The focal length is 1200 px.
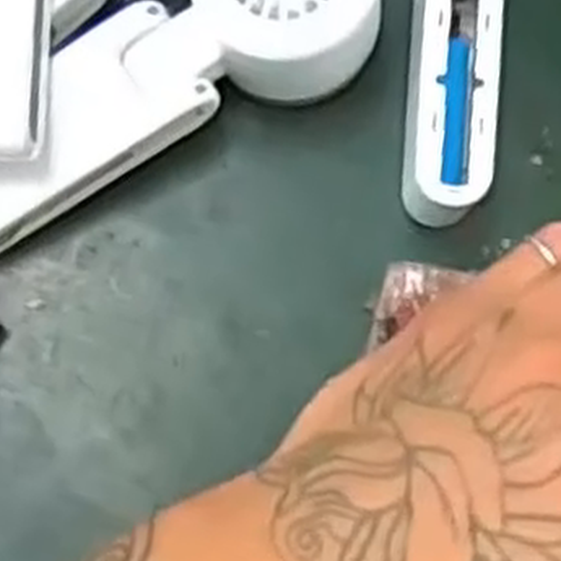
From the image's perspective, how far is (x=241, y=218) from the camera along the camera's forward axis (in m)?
0.400

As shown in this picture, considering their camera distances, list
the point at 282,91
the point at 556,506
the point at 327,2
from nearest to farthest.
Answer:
the point at 556,506
the point at 327,2
the point at 282,91

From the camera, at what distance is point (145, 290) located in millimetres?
395

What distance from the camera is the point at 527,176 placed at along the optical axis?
40.4 cm

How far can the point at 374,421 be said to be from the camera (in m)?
0.310

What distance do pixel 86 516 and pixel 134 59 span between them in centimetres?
14.5

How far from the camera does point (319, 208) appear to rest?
39.9 cm

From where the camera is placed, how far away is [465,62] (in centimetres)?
37.4

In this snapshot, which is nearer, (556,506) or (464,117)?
(556,506)

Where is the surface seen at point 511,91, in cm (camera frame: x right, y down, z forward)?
(7.8, -6.3, 41.2)

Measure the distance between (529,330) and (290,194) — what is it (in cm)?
12.1

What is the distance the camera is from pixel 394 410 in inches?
12.18

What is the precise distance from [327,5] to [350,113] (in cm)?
5.3

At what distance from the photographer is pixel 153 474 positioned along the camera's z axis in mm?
382

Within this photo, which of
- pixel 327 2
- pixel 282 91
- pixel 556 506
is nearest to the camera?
pixel 556 506

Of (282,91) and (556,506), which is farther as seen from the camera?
(282,91)

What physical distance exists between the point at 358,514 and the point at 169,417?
0.108 meters

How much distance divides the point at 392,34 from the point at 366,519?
7.03 inches

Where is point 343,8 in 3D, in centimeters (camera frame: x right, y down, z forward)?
(1.9, -8.0, 36.1)

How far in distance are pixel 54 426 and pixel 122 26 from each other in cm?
12.9

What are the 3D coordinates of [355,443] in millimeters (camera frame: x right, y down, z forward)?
(19, 42, 310)

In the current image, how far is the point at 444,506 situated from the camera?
28.7 centimetres

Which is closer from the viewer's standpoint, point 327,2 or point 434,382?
point 434,382
